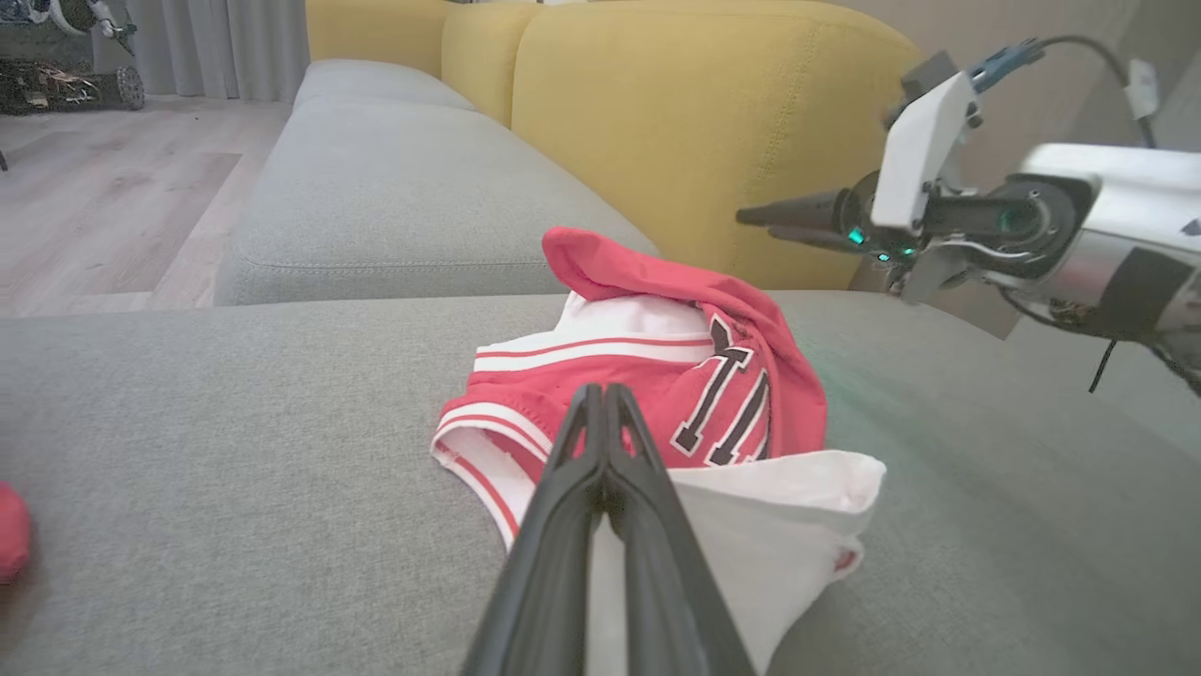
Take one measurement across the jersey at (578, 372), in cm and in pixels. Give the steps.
Physical span: about 20.2 cm
Edges: (442, 415), (779, 310)
Span in the image = sqrt((779 - 442)^2 + (415 - 310)^2) = 353 px
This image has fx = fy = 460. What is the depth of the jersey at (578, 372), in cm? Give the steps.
Depth = focal length * physical span / span in the image = 460 * 20.2 / 353 = 26.3 cm
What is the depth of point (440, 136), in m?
0.92
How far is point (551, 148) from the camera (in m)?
1.14
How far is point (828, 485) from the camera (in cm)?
14.3
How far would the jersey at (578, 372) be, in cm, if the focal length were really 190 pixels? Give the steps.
Depth = focal length * physical span / span in the image = 190 * 20.2 / 353 = 10.9 cm
